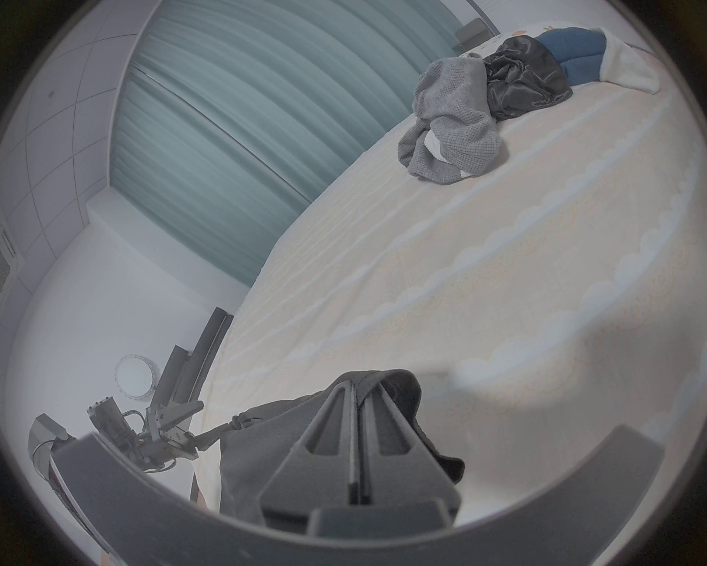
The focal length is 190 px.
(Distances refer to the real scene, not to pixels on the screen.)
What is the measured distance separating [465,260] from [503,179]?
10.2cm

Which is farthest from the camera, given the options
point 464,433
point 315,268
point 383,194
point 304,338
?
point 315,268

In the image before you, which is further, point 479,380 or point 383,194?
point 383,194

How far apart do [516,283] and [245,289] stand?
9.210 feet

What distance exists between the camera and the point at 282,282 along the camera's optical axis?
1.718 ft

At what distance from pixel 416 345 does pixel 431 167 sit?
0.731 feet

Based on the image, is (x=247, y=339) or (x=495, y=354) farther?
(x=247, y=339)

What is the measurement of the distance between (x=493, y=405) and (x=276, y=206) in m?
1.801

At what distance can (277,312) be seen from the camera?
40.7 cm

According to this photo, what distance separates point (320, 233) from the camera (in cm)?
50.8

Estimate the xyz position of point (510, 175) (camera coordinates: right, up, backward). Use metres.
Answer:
(0.152, 0.104, -0.136)

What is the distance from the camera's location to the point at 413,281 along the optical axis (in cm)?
16.4

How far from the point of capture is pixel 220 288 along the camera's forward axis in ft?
7.090

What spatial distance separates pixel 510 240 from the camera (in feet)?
0.367

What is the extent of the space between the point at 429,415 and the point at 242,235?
217.7 cm

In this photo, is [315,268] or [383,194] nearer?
[383,194]

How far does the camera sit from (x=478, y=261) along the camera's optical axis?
0.125m

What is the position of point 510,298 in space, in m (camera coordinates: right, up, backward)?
(0.095, -0.009, -0.095)

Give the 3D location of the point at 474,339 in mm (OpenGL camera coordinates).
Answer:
(72, -33, -100)

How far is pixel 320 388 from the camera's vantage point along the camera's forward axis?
0.561 ft

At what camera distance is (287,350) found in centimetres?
26.4

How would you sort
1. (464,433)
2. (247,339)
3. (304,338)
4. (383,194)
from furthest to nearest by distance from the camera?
(247,339) > (383,194) > (304,338) > (464,433)

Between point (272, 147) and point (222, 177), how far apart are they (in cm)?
57.3
